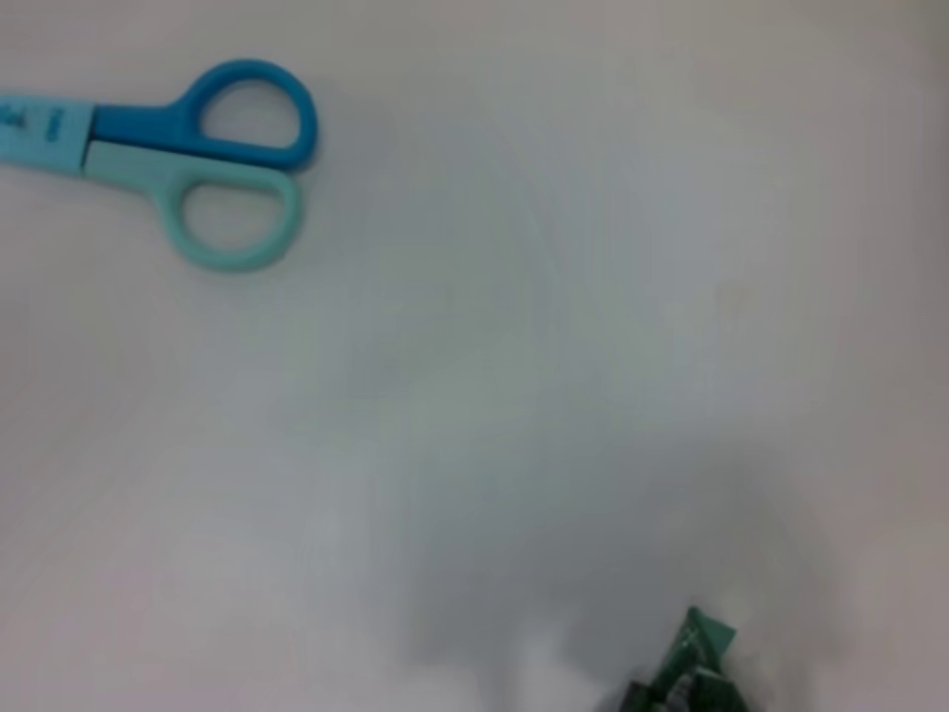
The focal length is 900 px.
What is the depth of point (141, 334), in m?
0.222
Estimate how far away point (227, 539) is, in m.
0.214
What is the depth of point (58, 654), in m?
0.211
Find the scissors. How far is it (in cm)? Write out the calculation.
Pixel: (153, 152)
Opposite edges: (27, 165), (303, 165)
Apparent size = 303 - 27 = 276 px
Real size ≈ 6.9 cm
Distance from the camera = focal length * real size / apparent size = 900 * 6.9 / 276 = 22.5 cm
